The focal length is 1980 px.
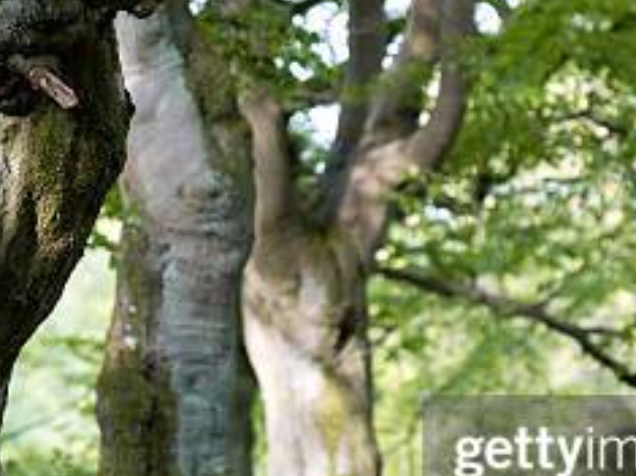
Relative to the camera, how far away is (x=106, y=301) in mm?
49898

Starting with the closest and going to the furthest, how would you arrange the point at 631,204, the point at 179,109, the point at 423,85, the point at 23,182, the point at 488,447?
1. the point at 23,182
2. the point at 179,109
3. the point at 423,85
4. the point at 631,204
5. the point at 488,447

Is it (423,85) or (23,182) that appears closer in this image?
(23,182)

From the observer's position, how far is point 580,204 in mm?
21258

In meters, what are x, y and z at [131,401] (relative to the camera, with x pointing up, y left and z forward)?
(-1.10, 1.26, 13.29)

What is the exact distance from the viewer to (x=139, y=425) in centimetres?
1324

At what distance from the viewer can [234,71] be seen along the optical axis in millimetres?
14192

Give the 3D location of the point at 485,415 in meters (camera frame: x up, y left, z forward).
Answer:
(-2.31, -2.18, 25.78)

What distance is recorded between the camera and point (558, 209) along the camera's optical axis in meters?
21.4

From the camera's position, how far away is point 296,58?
43.3ft

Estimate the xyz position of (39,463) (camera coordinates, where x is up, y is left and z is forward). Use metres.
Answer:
(-2.84, 3.50, 24.75)

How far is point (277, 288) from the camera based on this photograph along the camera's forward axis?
1682cm

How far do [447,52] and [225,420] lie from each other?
428cm

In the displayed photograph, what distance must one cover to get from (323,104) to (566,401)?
9.20 metres

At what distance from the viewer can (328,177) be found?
57.5 ft

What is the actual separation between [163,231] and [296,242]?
3.34 m

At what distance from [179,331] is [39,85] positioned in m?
6.06

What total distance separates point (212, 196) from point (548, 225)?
8061mm

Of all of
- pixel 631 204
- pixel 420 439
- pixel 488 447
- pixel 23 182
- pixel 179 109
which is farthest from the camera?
pixel 420 439

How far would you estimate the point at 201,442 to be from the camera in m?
13.4

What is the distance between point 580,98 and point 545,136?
0.88 metres

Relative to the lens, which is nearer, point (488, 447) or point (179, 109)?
point (179, 109)

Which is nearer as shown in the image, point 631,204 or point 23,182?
point 23,182
